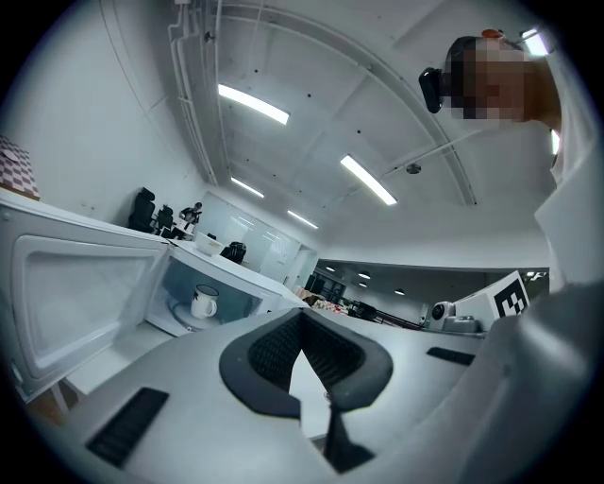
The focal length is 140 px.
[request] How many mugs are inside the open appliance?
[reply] One mug
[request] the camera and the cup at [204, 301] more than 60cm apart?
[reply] No
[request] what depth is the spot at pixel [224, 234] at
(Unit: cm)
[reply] 489cm
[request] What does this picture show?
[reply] A fisheye view over a grey gripper with black jaws, facing an open microwave in a bright white room.
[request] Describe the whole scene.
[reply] A wide-angle camera looks over a grey gripper toward a white microwave with its door open and a mug inside. A person with a blurred face leans in at the upper right, and dark objects sit on and behind the microwave. The room has white walls and long ceiling lights, with a black-and-white square marker at the right.
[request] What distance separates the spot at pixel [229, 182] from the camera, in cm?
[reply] 530cm
